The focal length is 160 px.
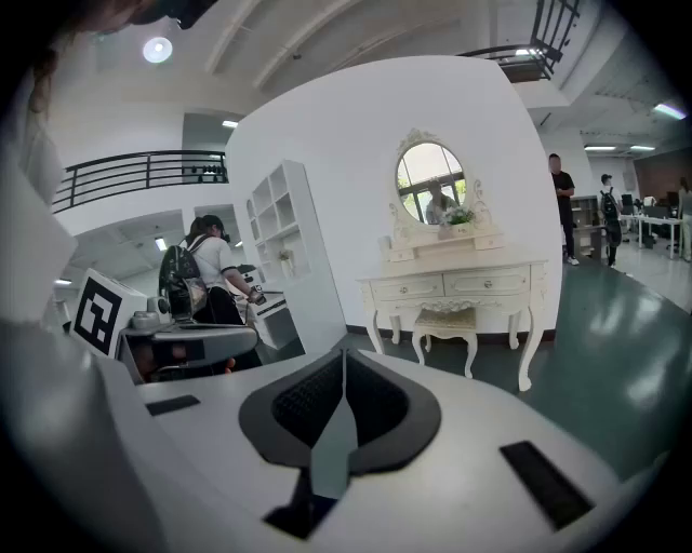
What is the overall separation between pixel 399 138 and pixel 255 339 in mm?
1359

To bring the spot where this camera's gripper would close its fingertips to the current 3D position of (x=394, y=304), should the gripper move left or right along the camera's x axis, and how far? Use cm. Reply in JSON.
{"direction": "right", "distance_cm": 26.5}

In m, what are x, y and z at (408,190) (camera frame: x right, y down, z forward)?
(0.425, -0.575, 1.033)

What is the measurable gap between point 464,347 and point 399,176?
4.567 feet

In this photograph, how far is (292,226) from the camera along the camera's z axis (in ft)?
4.718

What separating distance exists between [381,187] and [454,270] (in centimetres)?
82.4

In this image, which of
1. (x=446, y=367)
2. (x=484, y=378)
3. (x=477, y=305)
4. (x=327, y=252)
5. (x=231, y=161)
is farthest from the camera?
(x=231, y=161)

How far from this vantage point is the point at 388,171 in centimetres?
103.9

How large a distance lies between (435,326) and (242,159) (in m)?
3.474

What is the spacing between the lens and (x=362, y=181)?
3.951 feet

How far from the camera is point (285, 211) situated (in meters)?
1.584

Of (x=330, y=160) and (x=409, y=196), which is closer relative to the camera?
(x=409, y=196)

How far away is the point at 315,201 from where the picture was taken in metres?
1.543

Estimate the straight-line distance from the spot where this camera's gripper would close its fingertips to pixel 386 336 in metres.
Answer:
1.581

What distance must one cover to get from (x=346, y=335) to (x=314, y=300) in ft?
2.041

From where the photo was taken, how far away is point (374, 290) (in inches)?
36.72

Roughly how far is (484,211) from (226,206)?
4.019 metres

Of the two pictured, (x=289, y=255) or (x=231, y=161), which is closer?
(x=289, y=255)

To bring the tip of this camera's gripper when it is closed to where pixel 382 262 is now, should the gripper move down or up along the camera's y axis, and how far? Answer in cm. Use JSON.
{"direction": "up", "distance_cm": 12.7}

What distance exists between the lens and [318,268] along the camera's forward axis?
1545 millimetres

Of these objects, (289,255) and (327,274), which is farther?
(289,255)

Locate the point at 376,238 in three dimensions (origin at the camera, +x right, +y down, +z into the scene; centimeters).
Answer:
(23.9, -28.0, 129.0)

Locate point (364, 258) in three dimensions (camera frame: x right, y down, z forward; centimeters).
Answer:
(15.4, -12.3, 141.1)

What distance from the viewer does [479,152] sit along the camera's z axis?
68.5cm

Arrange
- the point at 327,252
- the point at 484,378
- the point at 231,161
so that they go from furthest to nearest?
the point at 231,161
the point at 327,252
the point at 484,378

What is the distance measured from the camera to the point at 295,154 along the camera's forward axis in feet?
4.944

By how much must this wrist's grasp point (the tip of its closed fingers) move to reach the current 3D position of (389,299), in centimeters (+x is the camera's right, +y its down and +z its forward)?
(24.2, 9.6, 77.1)
